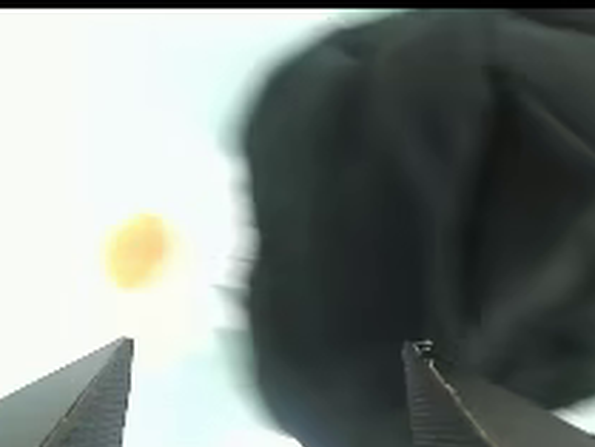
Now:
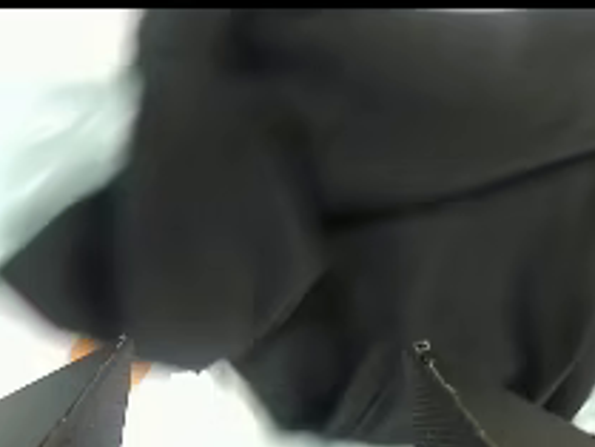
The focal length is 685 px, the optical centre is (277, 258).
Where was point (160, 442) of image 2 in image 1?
[171, 330]
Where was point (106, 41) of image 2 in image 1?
out of view
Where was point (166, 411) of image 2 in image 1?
[178, 297]
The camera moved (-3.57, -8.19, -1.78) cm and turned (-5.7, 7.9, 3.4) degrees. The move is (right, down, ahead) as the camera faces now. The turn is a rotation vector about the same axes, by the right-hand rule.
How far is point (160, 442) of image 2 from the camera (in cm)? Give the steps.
Match in image 1: (171, 330)
Lens distortion: small
With the camera's turn undone = (171, 330) rotated by (5.7, -7.9, -3.4) degrees = (75, 272)
Disparity in y = 272 - 442 = -170 px
Pixels from centre = 272 - 258 = 14 px
Depth = (focal length * move down - pixels from centre * move ahead) / disparity = (685 * (-8.19) - 14 * (-1.78)) / (-170) = (-5610.15 - (-24.92)) / (-170) = -5585.23 / (-170) = 32.9 cm
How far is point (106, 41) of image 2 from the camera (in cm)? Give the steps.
Match in image 1: out of view, so can't triangulate
Estimated depth ~ 26.5 cm
